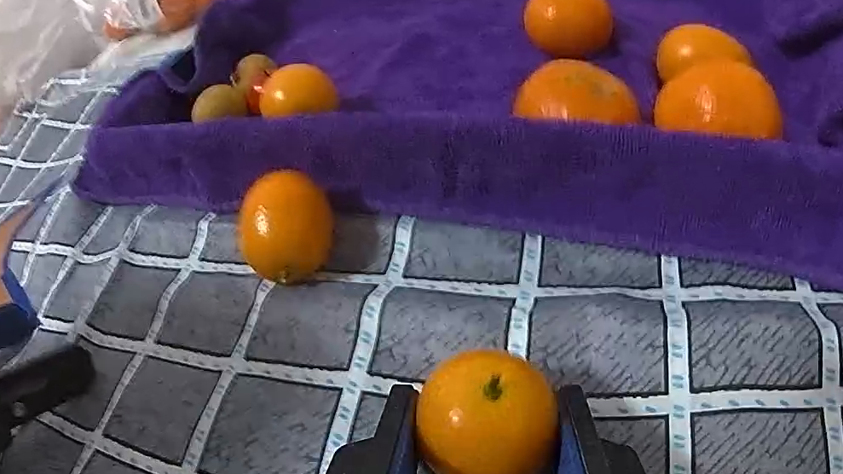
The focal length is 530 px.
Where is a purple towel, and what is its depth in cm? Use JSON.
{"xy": [422, 44], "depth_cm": 25.5}
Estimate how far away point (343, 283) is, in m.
0.161
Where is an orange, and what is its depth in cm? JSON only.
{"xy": [483, 410], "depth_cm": 9.9}
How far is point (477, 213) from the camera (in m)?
0.164
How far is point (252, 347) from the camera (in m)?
0.149
